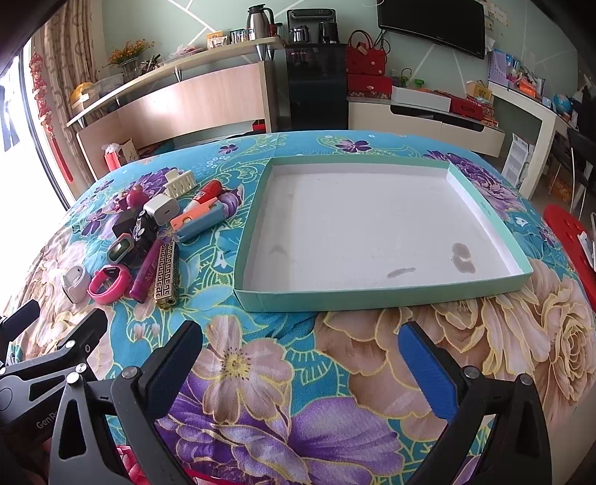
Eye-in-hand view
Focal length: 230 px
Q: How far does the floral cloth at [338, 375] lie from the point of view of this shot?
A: 138 mm
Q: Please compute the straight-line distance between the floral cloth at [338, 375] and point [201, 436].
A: 108 mm
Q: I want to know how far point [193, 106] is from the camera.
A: 1244 mm
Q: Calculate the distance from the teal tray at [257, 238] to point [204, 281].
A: 71 mm
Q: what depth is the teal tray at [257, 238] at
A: 238 mm
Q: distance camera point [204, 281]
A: 207 mm
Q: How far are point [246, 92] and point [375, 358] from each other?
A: 1536 mm
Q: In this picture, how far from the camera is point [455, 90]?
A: 1229 mm
